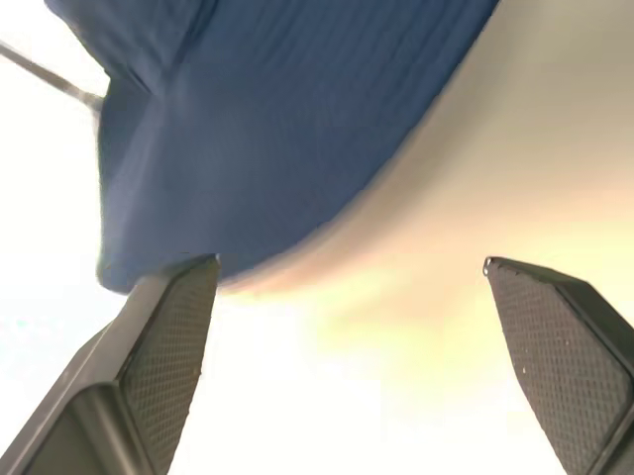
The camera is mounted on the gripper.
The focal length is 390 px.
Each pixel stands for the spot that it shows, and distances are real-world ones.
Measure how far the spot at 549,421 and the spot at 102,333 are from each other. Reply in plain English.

The direct distance between the spot at 549,421 and the spot at 102,333 works out to 8.5 cm.

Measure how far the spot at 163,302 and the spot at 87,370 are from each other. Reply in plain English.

The direct distance between the spot at 163,302 and the spot at 87,370 works out to 1.6 cm.

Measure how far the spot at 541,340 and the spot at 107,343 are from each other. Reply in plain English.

The direct distance between the spot at 541,340 and the spot at 107,343 works out to 8.1 cm.

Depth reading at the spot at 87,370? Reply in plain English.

Relative to the camera, the spot at 87,370 sits at a depth of 5.8 cm.

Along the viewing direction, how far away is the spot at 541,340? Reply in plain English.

Seen from the camera, the spot at 541,340 lies at a depth of 7.8 cm.

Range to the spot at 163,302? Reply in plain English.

The spot at 163,302 lies at roughly 6.9 cm from the camera.

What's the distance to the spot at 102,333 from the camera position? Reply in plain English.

In camera coordinates, the spot at 102,333 has a depth of 6.6 cm.

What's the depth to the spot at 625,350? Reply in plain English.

The scene depth at the spot at 625,350 is 6.0 cm.

